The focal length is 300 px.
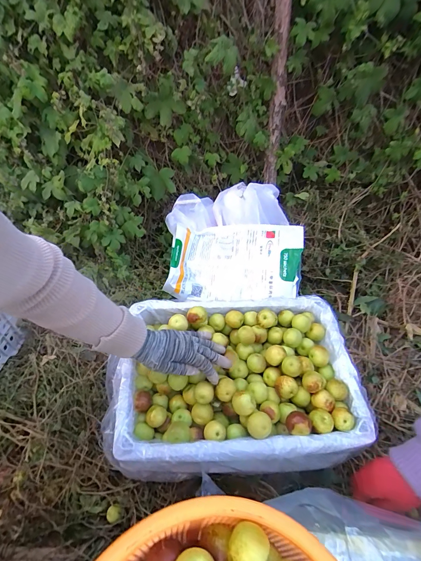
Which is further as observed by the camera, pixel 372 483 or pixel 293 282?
pixel 293 282

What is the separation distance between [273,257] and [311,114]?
0.544 metres

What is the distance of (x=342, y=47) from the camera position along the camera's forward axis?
84.0cm

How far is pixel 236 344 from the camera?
62.1 centimetres

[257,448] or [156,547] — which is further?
[257,448]

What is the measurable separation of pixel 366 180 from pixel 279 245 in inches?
17.71

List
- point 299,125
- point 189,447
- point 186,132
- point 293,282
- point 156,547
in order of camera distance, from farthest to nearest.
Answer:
point 299,125
point 186,132
point 293,282
point 189,447
point 156,547

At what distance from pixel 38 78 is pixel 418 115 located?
1.181m

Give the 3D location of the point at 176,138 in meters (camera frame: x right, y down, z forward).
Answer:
(-0.113, -0.472, 0.995)

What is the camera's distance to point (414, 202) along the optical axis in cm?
113.7

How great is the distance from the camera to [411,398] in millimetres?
779

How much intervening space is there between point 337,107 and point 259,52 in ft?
1.008

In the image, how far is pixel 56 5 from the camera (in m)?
0.744

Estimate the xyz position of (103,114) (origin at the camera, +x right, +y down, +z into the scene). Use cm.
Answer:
(-28.8, -44.8, 80.8)

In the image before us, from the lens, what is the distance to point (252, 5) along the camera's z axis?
3.008ft

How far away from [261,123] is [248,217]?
0.987ft

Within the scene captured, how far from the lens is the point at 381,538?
14.21 inches

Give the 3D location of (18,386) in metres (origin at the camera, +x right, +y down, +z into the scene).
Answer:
(-0.418, 0.230, 0.650)

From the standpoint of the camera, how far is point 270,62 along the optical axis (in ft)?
2.872

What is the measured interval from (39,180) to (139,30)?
49.8 centimetres

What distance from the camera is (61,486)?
0.611 metres

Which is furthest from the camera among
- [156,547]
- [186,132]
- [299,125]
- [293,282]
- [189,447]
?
[299,125]

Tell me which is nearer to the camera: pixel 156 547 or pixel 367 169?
pixel 156 547
